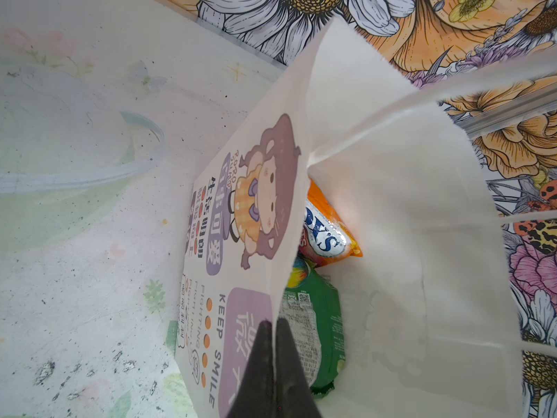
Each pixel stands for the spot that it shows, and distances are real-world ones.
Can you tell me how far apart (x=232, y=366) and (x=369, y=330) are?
5.43 inches

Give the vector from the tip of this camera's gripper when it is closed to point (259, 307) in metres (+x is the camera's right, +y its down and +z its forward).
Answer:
(-0.006, -0.006, 0.013)

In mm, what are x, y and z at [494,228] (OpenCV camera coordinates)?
(145, 12, 162)

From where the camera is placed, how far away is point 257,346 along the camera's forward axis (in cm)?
7.9

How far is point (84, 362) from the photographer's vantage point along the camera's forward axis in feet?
0.785

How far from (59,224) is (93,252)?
0.139 feet

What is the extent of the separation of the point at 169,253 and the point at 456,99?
27.55 inches

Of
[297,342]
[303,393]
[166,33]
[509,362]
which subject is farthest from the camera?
[166,33]

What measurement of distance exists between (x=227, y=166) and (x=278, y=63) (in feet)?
1.250

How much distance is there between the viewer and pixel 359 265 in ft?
0.780

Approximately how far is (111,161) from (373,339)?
333mm

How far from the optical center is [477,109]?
0.603 m

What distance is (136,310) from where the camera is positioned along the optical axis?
10.60 inches

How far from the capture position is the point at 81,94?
10.76 inches

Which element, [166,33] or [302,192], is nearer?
[302,192]

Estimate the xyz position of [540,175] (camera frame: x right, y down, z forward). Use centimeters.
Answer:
(58.7, -7.1, 53.7)

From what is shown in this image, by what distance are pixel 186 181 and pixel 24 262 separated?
0.177m

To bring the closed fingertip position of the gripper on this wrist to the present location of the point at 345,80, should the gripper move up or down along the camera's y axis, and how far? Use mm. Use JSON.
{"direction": "up", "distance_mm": 112}

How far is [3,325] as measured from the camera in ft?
0.702

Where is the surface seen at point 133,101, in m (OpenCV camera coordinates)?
(-0.193, -0.133, 0.303)

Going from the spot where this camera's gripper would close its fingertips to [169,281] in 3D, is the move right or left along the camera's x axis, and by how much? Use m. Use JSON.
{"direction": "left", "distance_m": 0.133}

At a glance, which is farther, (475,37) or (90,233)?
(475,37)

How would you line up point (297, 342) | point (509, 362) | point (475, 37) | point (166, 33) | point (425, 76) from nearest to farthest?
1. point (509, 362)
2. point (297, 342)
3. point (166, 33)
4. point (475, 37)
5. point (425, 76)

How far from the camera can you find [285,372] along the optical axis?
6.9 cm

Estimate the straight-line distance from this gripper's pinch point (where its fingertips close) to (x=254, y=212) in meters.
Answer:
0.058

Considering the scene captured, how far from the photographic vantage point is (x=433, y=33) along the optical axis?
0.412m
